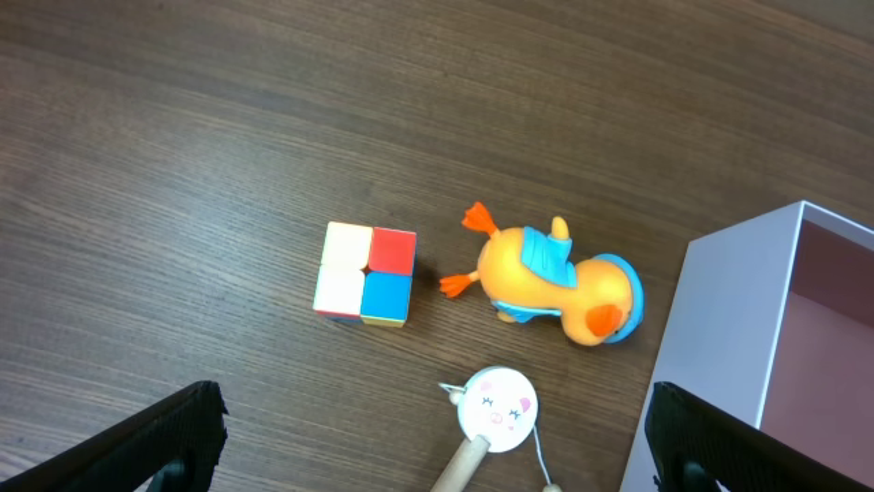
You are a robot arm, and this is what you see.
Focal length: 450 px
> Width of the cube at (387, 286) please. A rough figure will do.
2 centimetres
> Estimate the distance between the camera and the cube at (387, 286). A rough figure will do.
24 centimetres
